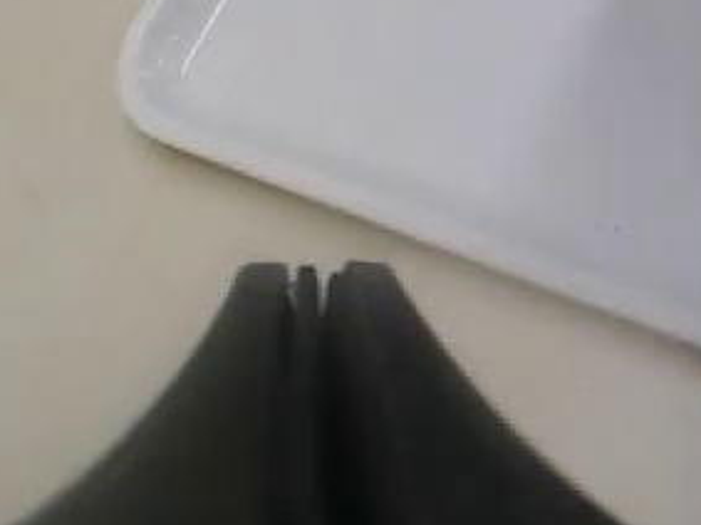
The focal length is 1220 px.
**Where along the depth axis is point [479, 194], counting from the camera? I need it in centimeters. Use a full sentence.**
From the lens, point [479, 194] is about 30.2 centimeters away.

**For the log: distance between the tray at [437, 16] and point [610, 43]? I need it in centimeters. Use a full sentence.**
The direct distance between the tray at [437, 16] and point [610, 43] works out to 4.8 centimeters.

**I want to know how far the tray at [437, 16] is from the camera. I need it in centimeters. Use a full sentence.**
From the lens, the tray at [437, 16] is about 32.7 centimeters away.

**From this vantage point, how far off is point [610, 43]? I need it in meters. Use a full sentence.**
From the viewpoint of this photo, point [610, 43] is 0.307 meters away.

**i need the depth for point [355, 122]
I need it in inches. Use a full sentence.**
The distance between the lens and point [355, 122] is 12.7 inches.

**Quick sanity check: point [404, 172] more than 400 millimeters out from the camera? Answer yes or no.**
No.

